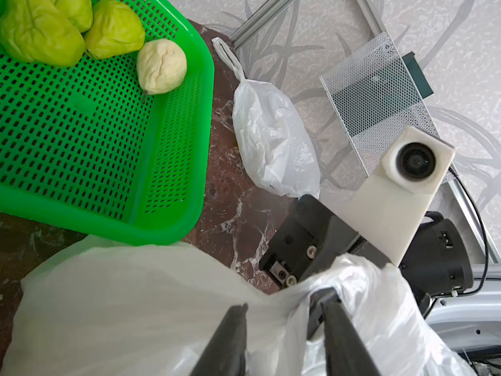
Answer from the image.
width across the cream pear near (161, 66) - 7.6 cm.
